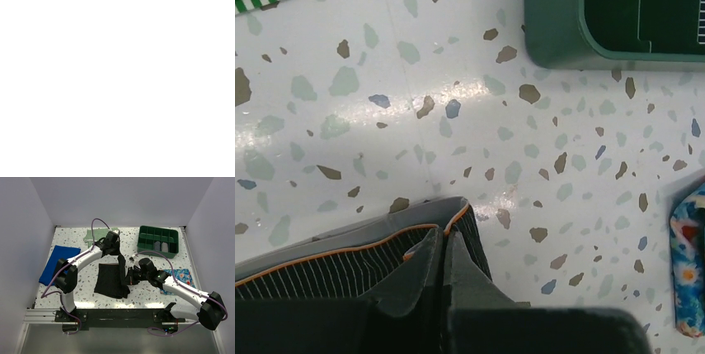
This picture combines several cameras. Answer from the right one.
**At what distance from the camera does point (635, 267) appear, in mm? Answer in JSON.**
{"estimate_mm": 350}

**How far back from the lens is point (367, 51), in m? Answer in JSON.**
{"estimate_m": 0.23}

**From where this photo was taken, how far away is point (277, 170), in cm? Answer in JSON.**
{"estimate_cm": 22}

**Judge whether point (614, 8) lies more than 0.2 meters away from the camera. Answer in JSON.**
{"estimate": true}

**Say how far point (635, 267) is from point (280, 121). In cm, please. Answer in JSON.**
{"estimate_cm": 37}

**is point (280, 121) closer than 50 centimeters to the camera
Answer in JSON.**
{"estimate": true}

